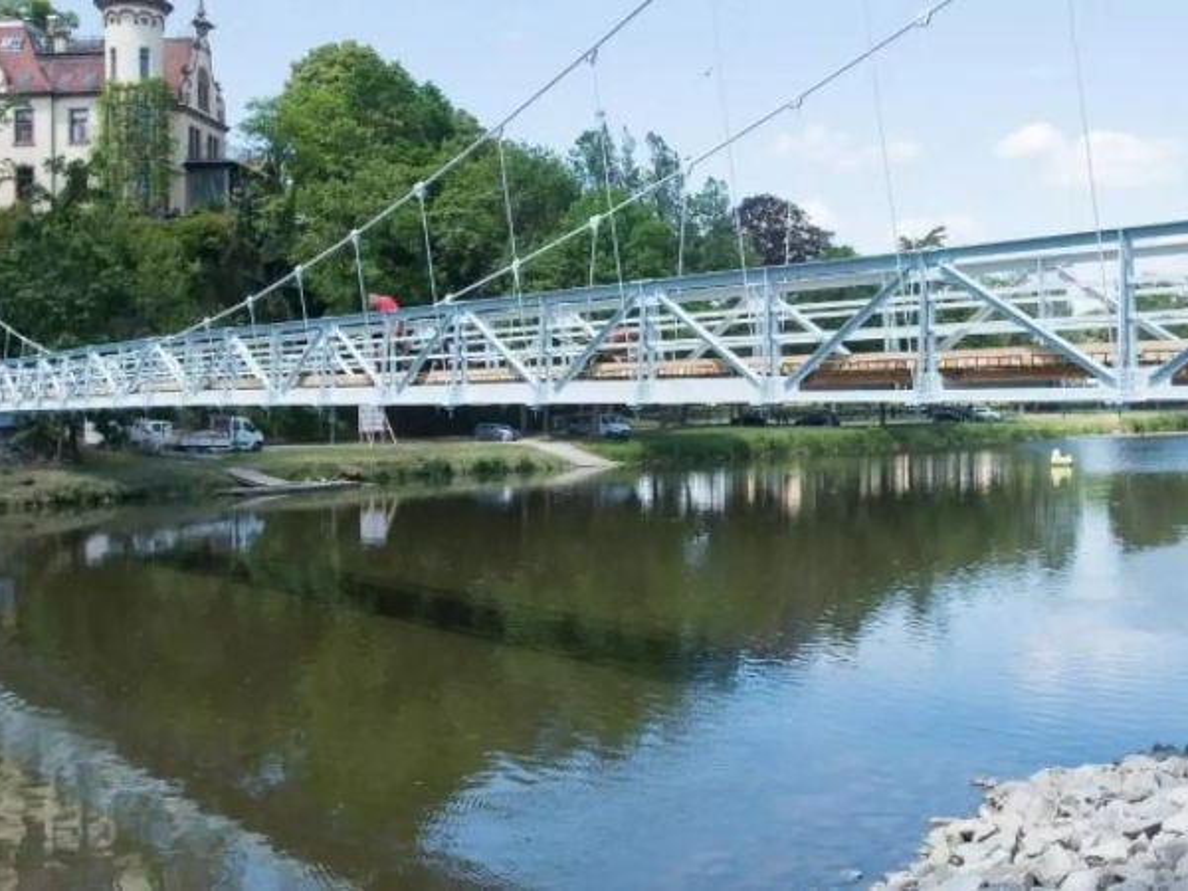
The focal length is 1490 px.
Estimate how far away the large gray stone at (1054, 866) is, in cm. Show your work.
Edge pixels: (1033, 880), (1076, 854)
Physical size ≈ 34.4 cm
Apparent size = sqrt((1076 - 1033)^2 + (880 - 854)^2) = 50 px
Depth = focal length * physical size / apparent size = 1490 * 34.4 / 50 = 1025.1 cm
